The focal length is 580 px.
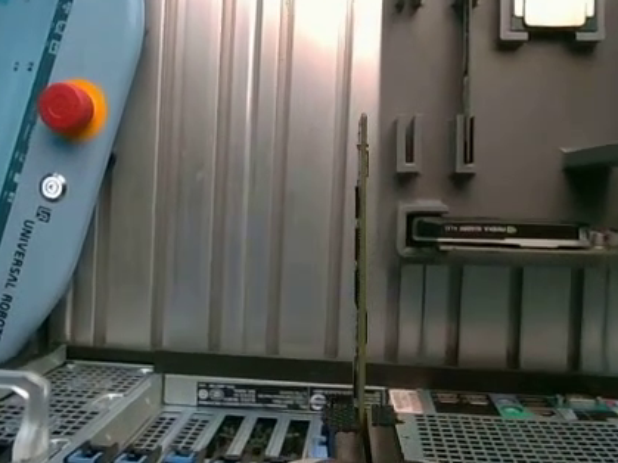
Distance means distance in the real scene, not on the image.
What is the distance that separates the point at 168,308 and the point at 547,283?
0.253 meters

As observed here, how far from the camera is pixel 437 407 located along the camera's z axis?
13.43 inches

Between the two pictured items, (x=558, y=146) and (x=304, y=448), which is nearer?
(x=304, y=448)

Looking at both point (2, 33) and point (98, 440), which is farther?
point (2, 33)

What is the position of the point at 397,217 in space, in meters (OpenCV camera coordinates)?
(0.052, -0.008, 0.341)

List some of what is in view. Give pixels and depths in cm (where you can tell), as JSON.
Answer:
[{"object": "ram", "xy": [362, 266]}, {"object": "grey holder", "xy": [527, 162], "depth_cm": 36.6}]

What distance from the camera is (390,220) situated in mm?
377

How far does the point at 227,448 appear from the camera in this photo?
320 millimetres

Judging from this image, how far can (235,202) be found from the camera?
0.391m

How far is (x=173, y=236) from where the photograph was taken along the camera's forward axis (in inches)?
15.60

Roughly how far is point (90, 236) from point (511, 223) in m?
0.274

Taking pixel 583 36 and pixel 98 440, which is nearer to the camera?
pixel 98 440

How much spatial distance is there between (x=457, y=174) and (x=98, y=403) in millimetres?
252

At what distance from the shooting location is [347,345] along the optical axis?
388mm

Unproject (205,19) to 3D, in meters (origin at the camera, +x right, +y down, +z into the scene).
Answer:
(-0.070, -0.143, 0.388)

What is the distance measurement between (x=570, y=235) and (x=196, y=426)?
0.778 feet

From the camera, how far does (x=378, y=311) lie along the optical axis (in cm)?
38.5

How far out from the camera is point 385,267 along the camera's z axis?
1.257ft
